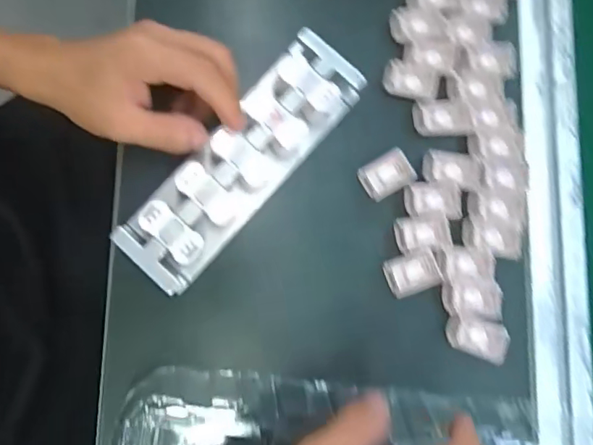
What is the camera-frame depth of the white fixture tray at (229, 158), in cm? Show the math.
Edge pixels: (341, 55), (140, 270)
True span across the line of sight ≈ 19.9 cm
Span in pixels = √((341 − 140)² + (270 − 55)²) = 294 px
Focal length ≈ 520 px
Depth = focal length × true span / span in pixels = 520 × 19.9 / 294 = 35.2 cm
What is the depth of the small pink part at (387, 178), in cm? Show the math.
Edge pixels: (363, 189), (409, 162)
True span across the line of sight ≈ 3.8 cm
Span in pixels = √((409 − 363)² + (189 − 162)²) = 53 px
Depth = focal length × true span / span in pixels = 520 × 3.8 / 53 = 37.3 cm
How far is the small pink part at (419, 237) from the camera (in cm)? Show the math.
Edge pixels: (394, 237), (450, 230)
True span across the line of sight ≈ 3.9 cm
Span in pixels = √((450 − 394)² + (237 − 230)²) = 56 px
Depth = focal length × true span / span in pixels = 520 × 3.9 / 56 = 36.2 cm
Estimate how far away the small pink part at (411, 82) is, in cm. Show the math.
Edge pixels: (383, 74), (439, 86)
True span across the line of sight ≈ 4.2 cm
Span in pixels = √((439 − 383)² + (86 − 74)²) = 57 px
Depth = focal length × true span / span in pixels = 520 × 4.2 / 57 = 38.3 cm
